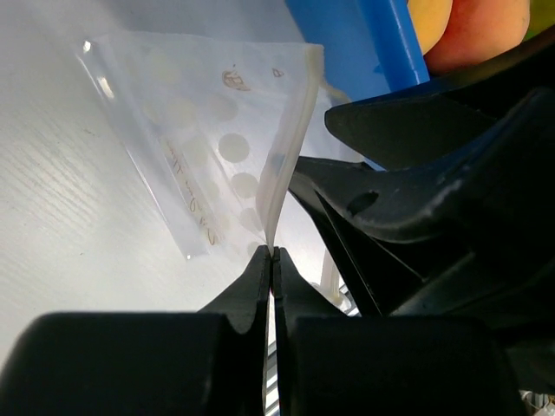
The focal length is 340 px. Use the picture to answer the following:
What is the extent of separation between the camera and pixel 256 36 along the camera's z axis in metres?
0.226

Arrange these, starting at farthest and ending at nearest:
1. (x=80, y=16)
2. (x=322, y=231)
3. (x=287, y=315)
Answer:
(x=80, y=16) → (x=322, y=231) → (x=287, y=315)

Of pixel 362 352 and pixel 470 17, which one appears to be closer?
pixel 362 352

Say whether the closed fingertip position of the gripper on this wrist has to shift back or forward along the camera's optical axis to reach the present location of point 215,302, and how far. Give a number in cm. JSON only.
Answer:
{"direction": "back", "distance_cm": 6.2}

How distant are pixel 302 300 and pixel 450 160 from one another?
49 mm

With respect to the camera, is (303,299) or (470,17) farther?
(470,17)

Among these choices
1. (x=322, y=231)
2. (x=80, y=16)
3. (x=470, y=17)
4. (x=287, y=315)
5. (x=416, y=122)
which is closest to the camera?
(x=287, y=315)

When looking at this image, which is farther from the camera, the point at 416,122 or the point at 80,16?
the point at 80,16

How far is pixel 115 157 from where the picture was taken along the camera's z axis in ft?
0.719

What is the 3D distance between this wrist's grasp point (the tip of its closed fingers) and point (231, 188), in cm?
12.2

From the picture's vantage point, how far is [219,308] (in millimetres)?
81

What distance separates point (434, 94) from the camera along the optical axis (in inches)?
3.95

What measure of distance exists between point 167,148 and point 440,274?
205 mm

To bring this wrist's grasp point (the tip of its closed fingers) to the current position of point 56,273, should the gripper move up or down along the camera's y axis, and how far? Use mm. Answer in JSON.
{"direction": "down", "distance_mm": 24}

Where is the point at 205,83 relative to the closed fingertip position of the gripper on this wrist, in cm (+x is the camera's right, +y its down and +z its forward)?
(-4.8, -10.5, 7.7)

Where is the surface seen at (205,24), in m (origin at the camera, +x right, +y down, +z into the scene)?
(-0.046, -0.117, 0.211)

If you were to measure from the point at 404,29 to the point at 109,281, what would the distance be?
0.805 feet

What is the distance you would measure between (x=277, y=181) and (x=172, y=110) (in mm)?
129

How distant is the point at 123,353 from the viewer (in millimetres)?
32

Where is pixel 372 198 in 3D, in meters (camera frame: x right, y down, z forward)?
(0.022, -0.003, 0.079)

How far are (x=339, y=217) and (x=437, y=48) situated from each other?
0.173 m

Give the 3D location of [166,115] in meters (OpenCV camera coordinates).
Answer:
(-0.075, -0.063, 0.223)

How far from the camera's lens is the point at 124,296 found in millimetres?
260

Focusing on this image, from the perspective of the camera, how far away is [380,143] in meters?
0.136

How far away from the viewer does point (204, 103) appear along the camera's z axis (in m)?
0.231

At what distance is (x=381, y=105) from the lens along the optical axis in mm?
121

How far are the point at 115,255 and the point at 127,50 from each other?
13.9 cm
